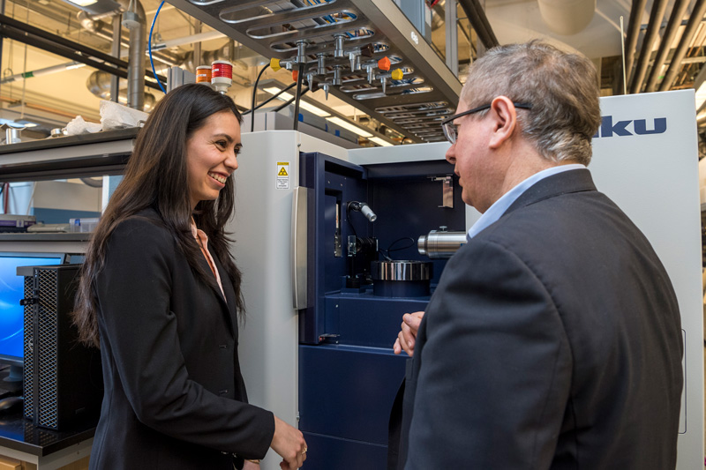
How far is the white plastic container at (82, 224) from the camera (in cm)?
165.0
